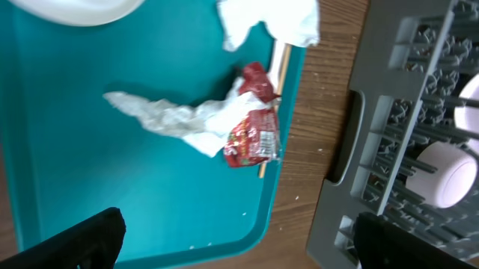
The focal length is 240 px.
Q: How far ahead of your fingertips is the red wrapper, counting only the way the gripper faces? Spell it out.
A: Twenty centimetres.
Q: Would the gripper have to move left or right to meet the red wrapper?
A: Right.
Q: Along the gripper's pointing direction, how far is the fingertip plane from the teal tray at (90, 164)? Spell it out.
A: Fifteen centimetres.
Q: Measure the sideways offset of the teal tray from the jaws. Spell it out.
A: Left by sixteen centimetres.
